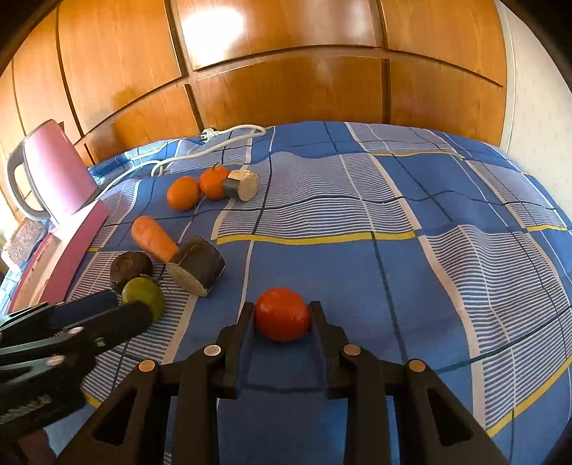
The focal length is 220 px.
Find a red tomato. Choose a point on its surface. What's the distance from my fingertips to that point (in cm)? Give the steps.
Where the fingertips would meet: at (282, 310), depth: about 12.9 cm
Red tomato: at (281, 312), depth: about 10.3 cm
Forward = object depth - fingertip depth = 10.3 - 12.9 = -2.6 cm
Right of the fingertips: about -0.1 cm
Down from the fingertips: about -0.6 cm
Distance = sqrt(forward^2 + right^2 + down^2) = sqrt((-2.6)^2 + (-0.1)^2 + (-0.6)^2) = 2.7 cm
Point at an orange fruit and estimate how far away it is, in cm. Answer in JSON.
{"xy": [183, 194], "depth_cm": 21.3}
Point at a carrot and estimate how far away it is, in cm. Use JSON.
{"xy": [147, 234], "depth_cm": 16.5}
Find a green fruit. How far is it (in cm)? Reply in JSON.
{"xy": [142, 289], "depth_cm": 11.9}
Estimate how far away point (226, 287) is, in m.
0.144
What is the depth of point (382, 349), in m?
0.095
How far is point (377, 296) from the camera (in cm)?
12.1
